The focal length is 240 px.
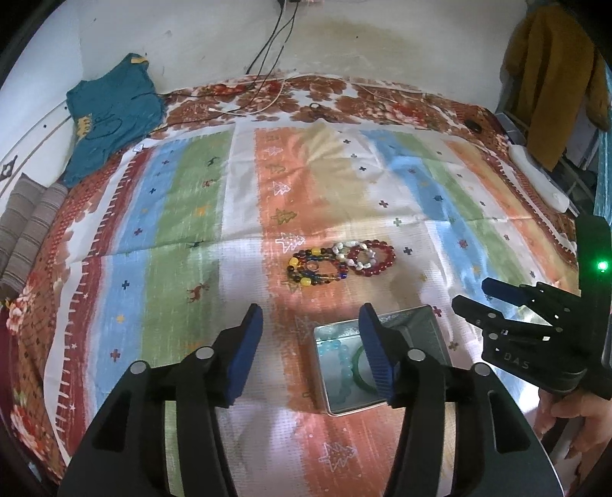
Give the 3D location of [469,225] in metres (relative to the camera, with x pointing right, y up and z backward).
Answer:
(0.342, 0.057, -0.421)

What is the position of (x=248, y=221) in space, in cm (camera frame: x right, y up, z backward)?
(-10.1, 5.0, -37.3)

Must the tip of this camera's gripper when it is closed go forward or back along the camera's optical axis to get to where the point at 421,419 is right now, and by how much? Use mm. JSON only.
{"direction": "back", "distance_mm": 83}

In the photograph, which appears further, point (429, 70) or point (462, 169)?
point (429, 70)

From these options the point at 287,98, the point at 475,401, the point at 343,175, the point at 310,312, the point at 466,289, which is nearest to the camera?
the point at 475,401

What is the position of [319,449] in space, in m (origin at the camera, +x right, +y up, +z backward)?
(0.009, -0.210, -0.186)

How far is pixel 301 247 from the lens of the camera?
1.147ft

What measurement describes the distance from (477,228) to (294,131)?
513 mm

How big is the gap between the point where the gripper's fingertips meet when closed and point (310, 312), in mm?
171

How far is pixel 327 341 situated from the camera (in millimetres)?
264

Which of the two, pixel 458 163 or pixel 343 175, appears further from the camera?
pixel 458 163

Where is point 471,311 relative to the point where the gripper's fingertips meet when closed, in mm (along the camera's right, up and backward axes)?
(130, -13, -23)

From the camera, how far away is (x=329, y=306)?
0.304m

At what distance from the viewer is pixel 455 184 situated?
0.517 m

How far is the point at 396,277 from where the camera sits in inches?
13.28

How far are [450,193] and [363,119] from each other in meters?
0.393

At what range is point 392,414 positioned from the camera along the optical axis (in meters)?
0.215

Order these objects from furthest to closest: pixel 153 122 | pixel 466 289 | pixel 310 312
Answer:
pixel 153 122 > pixel 466 289 > pixel 310 312

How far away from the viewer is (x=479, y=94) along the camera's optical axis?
2.623 ft

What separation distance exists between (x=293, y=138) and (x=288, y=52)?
51.7 cm

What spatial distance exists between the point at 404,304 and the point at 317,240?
16.1 cm

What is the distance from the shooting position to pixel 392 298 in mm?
318

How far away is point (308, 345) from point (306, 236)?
6.44 inches

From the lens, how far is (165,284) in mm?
289

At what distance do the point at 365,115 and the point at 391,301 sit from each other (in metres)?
0.665

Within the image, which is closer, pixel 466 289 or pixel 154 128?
pixel 466 289

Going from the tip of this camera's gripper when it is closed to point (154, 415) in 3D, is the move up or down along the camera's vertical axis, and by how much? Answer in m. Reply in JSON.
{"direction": "down", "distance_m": 0.019}
